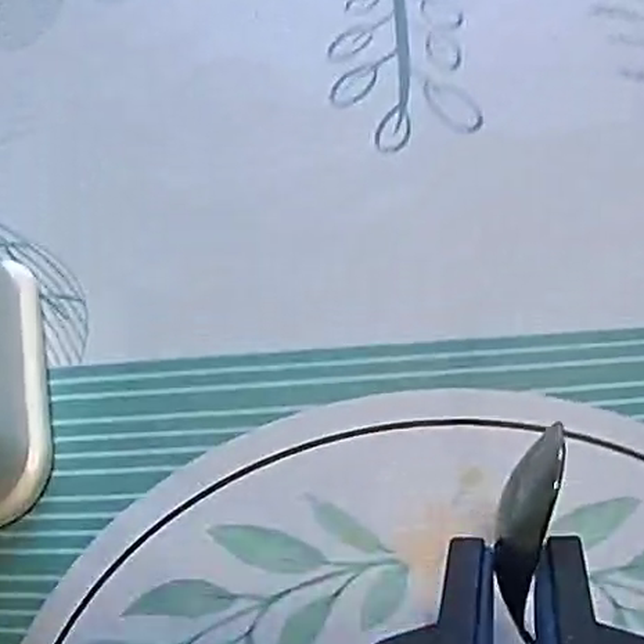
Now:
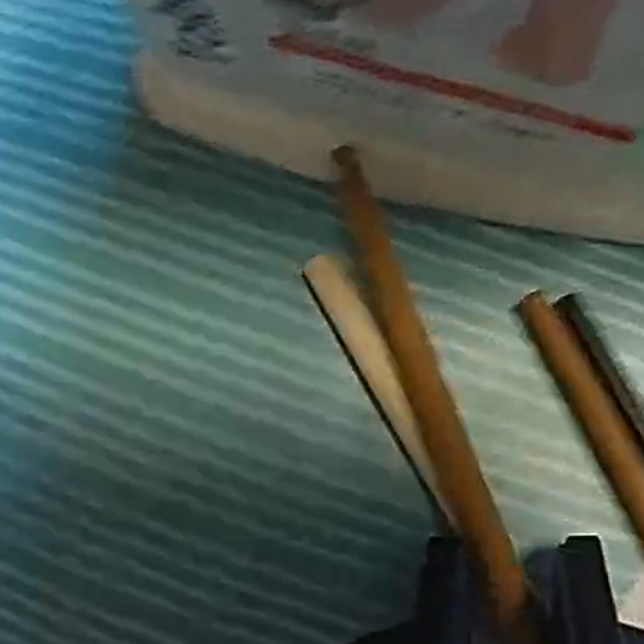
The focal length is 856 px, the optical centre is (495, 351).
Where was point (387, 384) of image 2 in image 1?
out of view
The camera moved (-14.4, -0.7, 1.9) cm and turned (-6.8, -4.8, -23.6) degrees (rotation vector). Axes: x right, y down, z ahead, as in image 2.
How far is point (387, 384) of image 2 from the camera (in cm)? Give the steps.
Match in image 1: out of view, so can't triangulate
Depth by eye ≈ 13.3 cm
